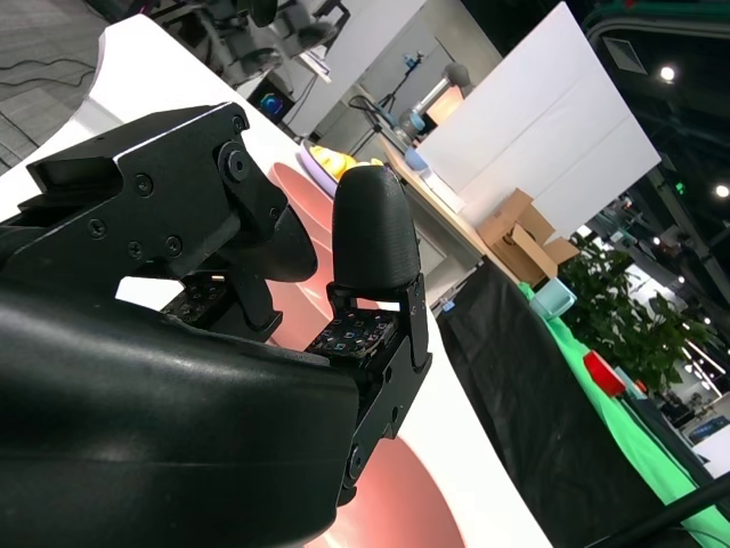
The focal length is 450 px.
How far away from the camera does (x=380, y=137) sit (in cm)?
184.2

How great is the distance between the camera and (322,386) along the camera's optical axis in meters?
0.08

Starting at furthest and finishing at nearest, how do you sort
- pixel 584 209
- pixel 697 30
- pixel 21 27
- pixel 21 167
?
pixel 697 30 > pixel 584 209 > pixel 21 27 > pixel 21 167

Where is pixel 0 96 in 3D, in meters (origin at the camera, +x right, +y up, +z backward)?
(-1.105, 0.542, -1.338)

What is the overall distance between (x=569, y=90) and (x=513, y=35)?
253.3cm

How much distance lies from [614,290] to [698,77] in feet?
5.29

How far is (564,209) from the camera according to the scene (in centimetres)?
223.4

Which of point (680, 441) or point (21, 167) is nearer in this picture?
point (21, 167)

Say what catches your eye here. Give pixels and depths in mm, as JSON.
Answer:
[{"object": "pink bowl", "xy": [388, 502], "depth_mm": 276}]

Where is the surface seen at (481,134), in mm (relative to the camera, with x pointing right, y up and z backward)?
(506, 635, -2001)

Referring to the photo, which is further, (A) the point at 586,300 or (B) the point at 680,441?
(A) the point at 586,300

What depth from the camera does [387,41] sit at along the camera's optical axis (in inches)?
110.39

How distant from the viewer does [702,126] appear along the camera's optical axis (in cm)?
352.1

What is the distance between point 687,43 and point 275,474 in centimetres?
393.5

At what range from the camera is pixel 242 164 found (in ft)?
0.32

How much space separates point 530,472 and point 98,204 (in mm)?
920

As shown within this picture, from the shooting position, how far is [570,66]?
1934mm

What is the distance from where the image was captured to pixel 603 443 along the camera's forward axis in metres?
0.79
